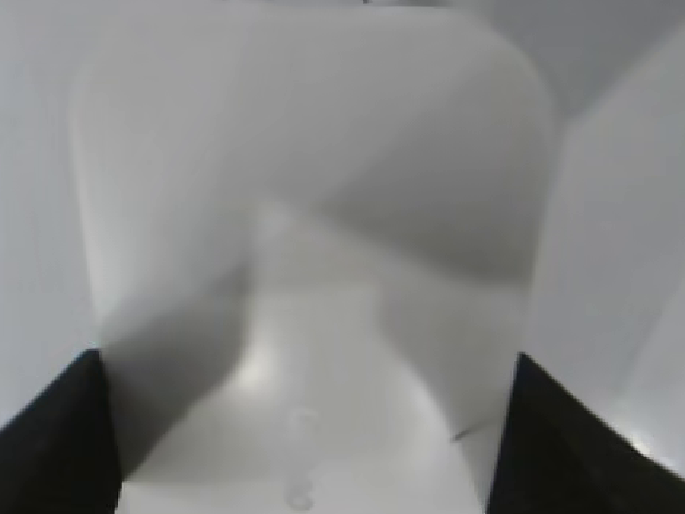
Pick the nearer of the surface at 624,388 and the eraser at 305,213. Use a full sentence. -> In the comparison between the surface at 624,388 and the eraser at 305,213, the closer to the camera is the eraser at 305,213.
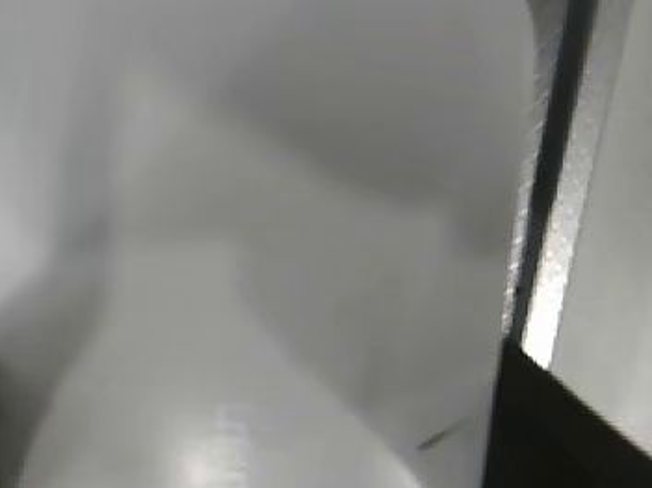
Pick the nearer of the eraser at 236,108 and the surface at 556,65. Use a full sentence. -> In the comparison between the eraser at 236,108 and the surface at 556,65, the closer to the camera is the eraser at 236,108.
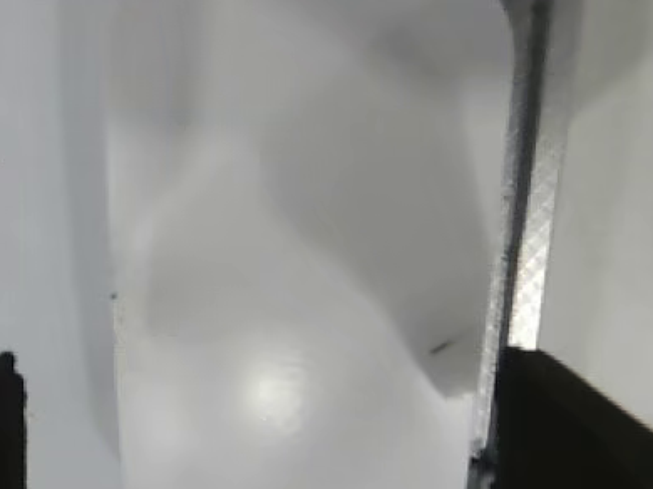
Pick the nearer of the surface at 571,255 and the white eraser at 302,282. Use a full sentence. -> In the comparison between the surface at 571,255 and the white eraser at 302,282, the closer to the camera is the white eraser at 302,282.
